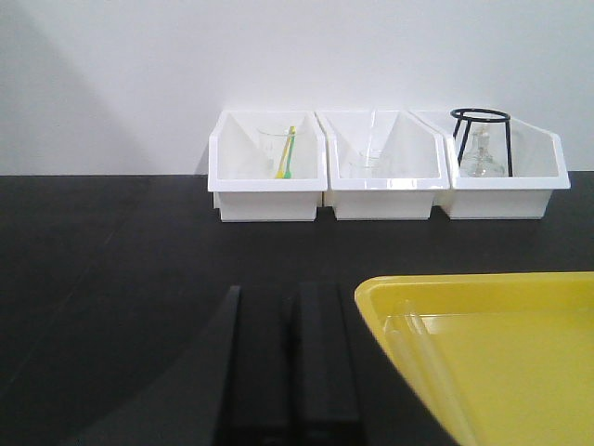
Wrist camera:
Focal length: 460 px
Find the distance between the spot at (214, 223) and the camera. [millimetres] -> 622
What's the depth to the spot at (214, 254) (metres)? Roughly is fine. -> 0.54
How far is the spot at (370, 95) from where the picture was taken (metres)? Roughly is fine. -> 0.78
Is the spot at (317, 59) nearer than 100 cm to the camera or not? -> yes
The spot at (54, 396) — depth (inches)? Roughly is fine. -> 13
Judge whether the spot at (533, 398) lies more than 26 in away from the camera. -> no
